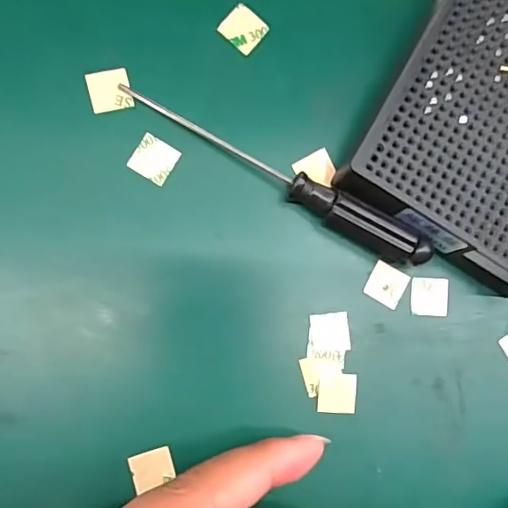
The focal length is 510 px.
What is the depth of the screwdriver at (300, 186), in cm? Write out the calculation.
Edge pixels: (118, 88), (432, 253)
Real span parallel to the image plane ≈ 13.5 cm
Span in pixels = √((432 − 118)² + (253 − 88)²) = 355 px
Depth = focal length × real span ÷ span in pixels = 510 × 13.5 ÷ 355 = 19.4 cm
